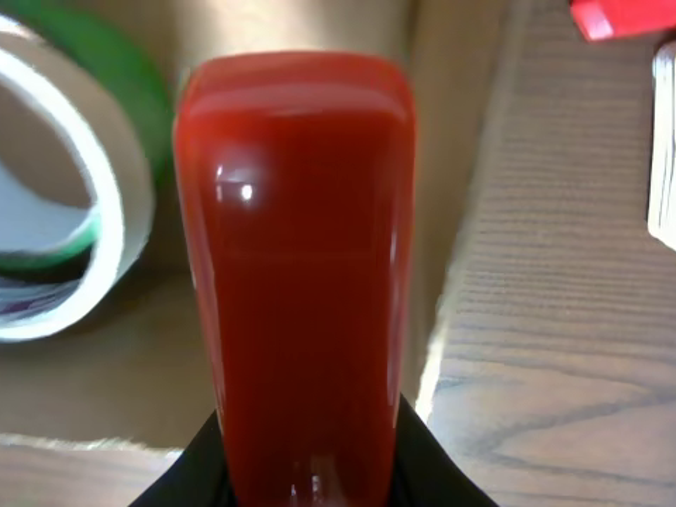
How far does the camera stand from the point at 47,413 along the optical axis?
12.9cm

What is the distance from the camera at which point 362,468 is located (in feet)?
0.209

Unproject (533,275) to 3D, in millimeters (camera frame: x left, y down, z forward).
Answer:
(-89, 10, 213)

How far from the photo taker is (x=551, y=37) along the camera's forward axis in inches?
6.85

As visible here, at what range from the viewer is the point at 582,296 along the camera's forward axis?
217mm

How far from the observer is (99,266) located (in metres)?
0.125

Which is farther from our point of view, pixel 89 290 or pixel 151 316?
pixel 151 316

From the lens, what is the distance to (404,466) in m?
0.064

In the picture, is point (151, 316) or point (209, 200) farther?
point (151, 316)

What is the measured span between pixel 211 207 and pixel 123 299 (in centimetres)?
15.5

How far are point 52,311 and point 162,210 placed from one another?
7.6 centimetres

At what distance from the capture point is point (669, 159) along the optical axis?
179 millimetres

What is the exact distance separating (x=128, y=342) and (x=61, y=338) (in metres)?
0.024

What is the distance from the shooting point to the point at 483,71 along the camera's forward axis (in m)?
0.179

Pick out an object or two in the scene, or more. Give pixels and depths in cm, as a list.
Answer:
- tape roll [116, 185]: 12.1 cm
- box wall [459, 157]: 19.2 cm

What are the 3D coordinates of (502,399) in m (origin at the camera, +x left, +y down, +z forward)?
(-0.085, 0.076, 0.241)

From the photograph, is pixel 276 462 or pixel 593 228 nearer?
pixel 276 462
